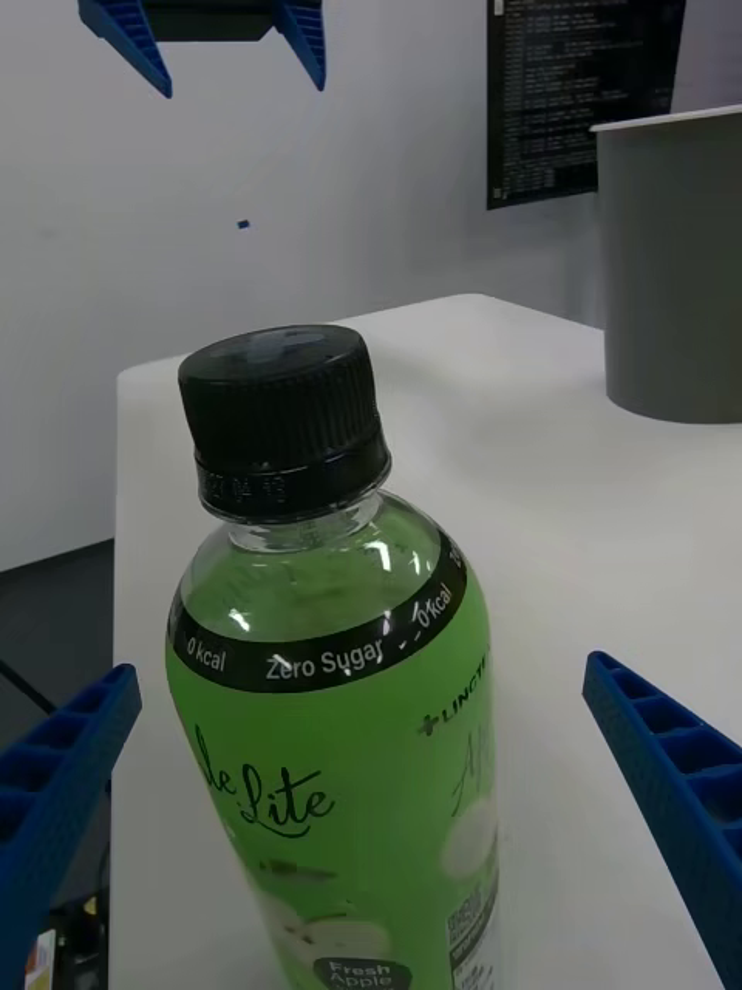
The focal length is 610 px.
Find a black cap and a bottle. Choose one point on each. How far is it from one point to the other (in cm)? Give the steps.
Black cap: pixel (277, 424), depth ≈ 8.5 cm
Bottle: pixel (331, 675), depth ≈ 9.1 cm
Difference across the image ≈ 3.7 cm
Depth difference = 9.1 - 8.5 = 0.6 cm
Total distance = √(difference across the image² + depth difference²) = √(3.7² + 0.6²) = 3.7 cm
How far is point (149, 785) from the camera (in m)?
0.267
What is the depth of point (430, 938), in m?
0.125
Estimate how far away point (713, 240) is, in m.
0.433
